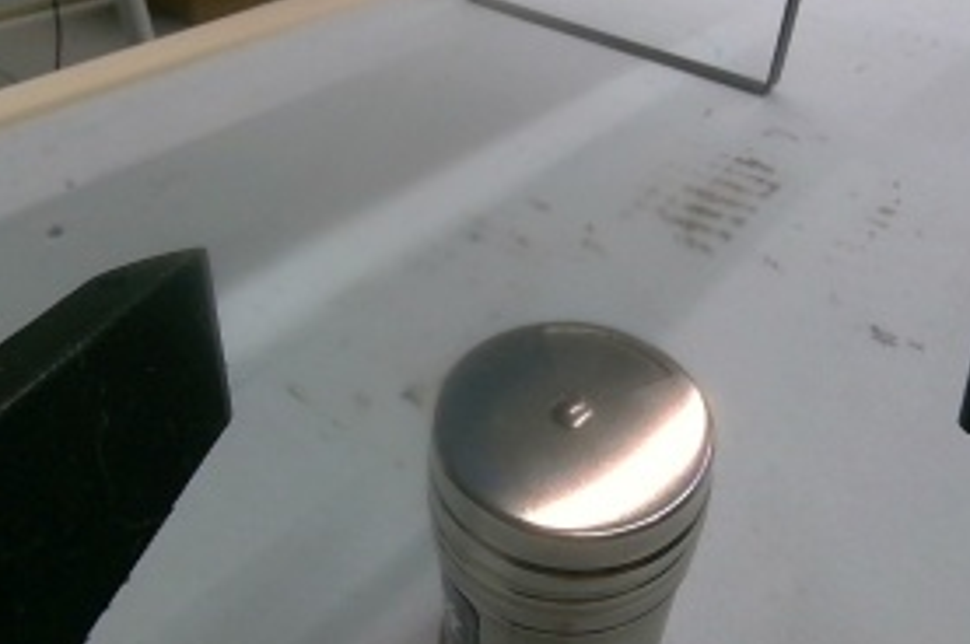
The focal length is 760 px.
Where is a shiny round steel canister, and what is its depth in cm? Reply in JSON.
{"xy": [569, 470], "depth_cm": 10.0}
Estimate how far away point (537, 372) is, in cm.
11.4
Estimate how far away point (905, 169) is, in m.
0.318
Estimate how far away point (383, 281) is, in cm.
25.2
